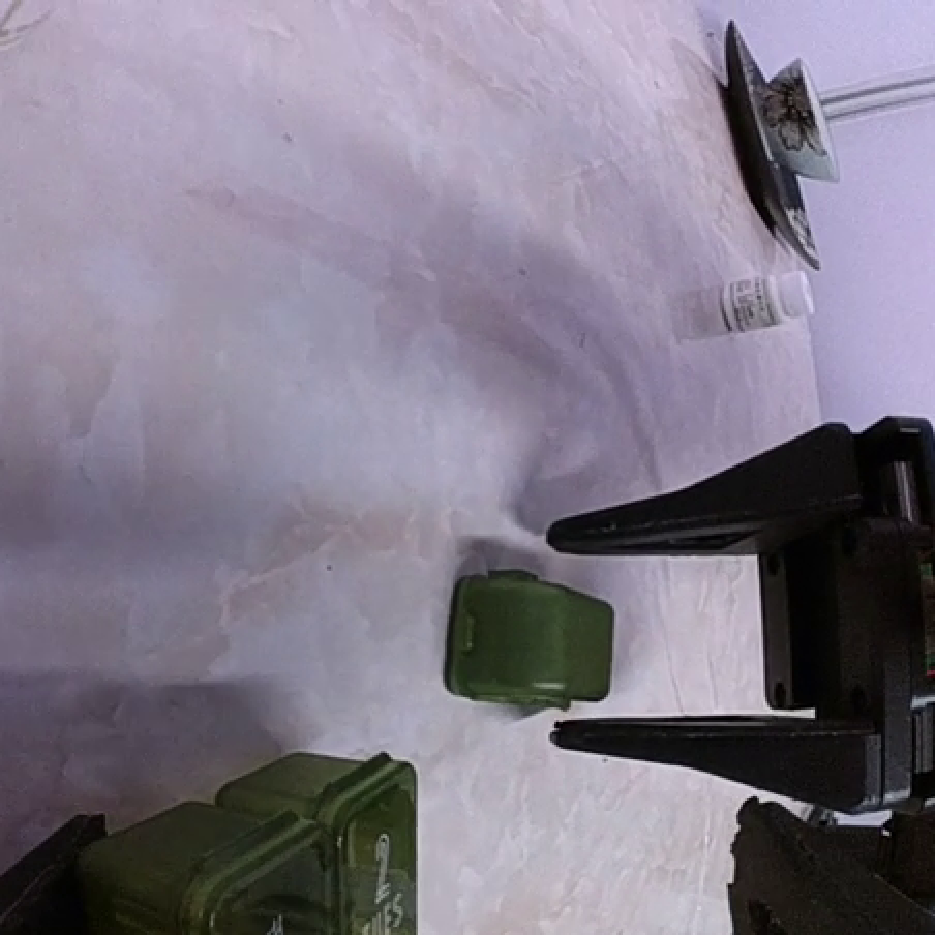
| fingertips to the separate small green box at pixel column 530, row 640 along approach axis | 6.8 centimetres |
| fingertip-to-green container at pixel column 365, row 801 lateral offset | left by 0.9 centimetres |
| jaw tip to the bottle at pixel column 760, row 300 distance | 37.1 centimetres |
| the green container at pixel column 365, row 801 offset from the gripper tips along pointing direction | 1.1 centimetres |
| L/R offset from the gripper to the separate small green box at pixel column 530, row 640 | right by 2.5 centimetres |
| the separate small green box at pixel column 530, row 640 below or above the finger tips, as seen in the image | above |
